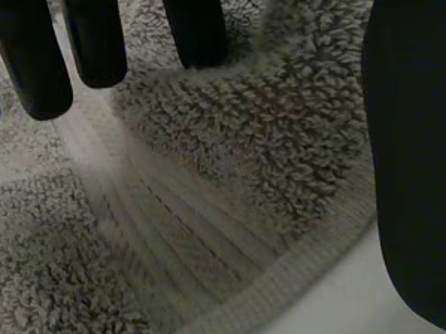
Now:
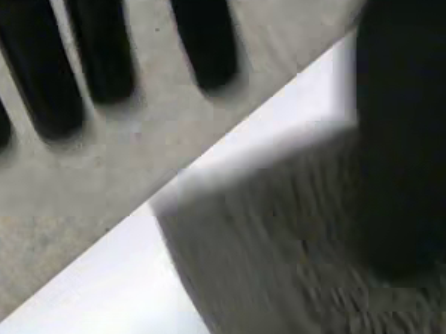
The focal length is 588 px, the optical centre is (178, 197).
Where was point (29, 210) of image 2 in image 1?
out of view
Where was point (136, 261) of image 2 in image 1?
out of view
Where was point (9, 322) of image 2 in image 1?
out of view
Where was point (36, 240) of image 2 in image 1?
out of view
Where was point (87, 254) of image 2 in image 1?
out of view
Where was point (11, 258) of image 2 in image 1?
out of view
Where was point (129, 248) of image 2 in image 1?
out of view
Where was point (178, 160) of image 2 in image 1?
out of view
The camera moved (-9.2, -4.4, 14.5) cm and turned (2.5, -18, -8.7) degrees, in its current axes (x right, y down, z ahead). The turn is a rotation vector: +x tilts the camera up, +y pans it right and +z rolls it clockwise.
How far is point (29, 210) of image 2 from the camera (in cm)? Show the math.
In image 1: out of view, so can't triangulate
Estimated depth ≈ 48.9 cm
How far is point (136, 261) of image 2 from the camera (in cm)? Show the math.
In image 1: out of view, so can't triangulate
Estimated depth ≈ 41.6 cm
